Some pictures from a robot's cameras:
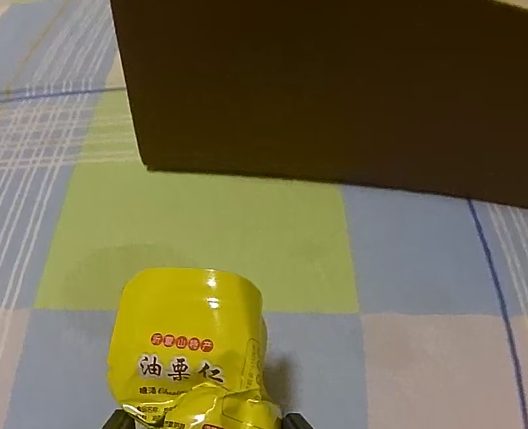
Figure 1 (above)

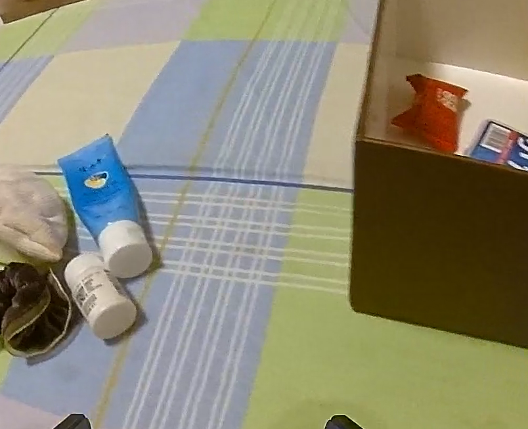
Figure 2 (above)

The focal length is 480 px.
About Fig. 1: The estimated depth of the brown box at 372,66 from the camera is 20.7 centimetres.
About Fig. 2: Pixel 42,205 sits 29.7 centimetres from the camera.
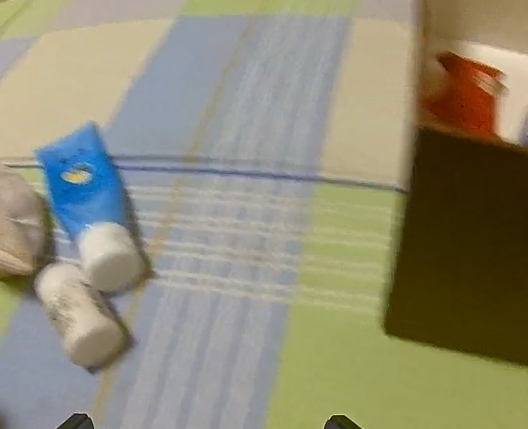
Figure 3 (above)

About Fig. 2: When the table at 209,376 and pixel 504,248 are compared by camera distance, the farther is the table at 209,376.
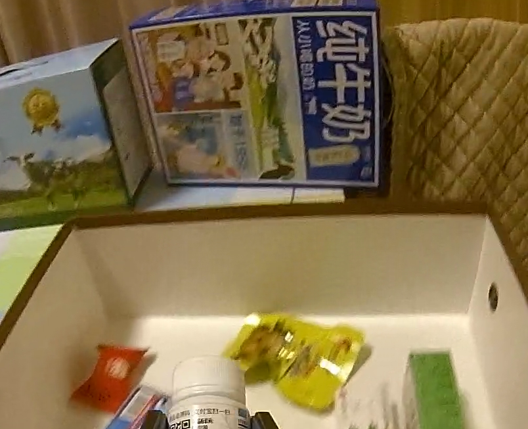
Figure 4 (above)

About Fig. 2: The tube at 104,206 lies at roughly 30.2 centimetres from the camera.
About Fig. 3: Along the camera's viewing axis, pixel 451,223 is 13.9 centimetres out.
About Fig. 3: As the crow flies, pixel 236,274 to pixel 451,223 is 12.2 centimetres.
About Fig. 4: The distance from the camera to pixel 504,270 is 31.8 centimetres.
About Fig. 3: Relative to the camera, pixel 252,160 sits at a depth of 28.2 centimetres.
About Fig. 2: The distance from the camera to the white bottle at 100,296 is 24.9 centimetres.
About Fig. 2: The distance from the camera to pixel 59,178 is 35.6 centimetres.
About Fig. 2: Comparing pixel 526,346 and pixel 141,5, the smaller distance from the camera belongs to pixel 526,346.
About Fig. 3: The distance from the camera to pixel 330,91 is 31.3 centimetres.
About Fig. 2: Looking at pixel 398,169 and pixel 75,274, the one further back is pixel 75,274.
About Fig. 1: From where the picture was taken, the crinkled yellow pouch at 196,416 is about 11.7 centimetres away.
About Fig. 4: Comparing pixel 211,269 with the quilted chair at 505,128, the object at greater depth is the quilted chair at 505,128.
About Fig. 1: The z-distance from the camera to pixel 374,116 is 22.8 centimetres.
